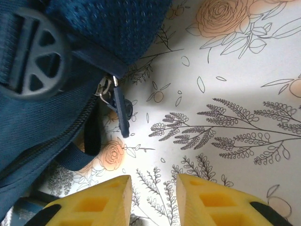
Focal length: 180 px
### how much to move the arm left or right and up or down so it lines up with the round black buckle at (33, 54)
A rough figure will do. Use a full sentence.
In its own frame, the gripper should go toward the round black buckle at (33, 54) by 45 millimetres left and 63 millimetres up.

